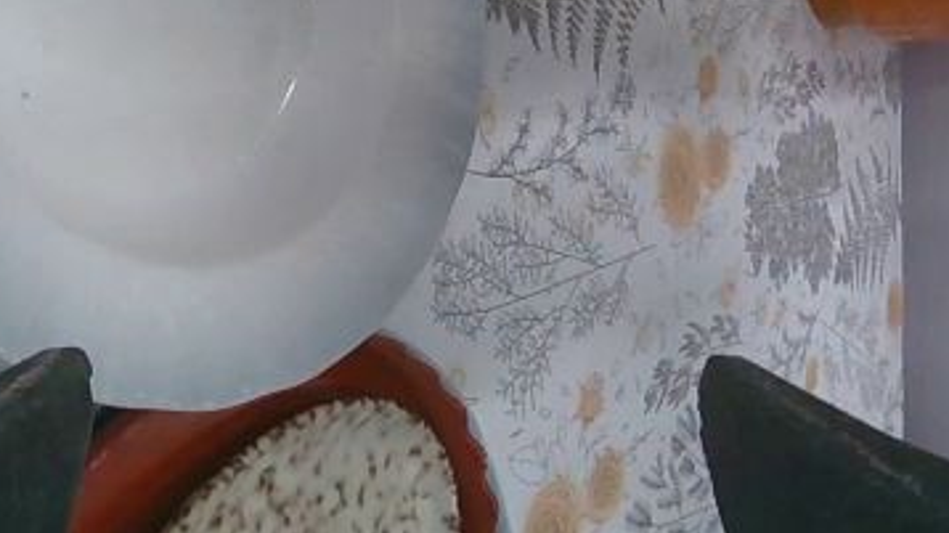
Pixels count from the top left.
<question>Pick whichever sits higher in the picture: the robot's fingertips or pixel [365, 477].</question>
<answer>the robot's fingertips</answer>
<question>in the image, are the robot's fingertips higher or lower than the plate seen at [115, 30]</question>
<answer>lower</answer>
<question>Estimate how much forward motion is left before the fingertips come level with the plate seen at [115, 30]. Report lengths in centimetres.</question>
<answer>10.0 centimetres</answer>
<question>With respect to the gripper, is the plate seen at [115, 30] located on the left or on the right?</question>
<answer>left</answer>
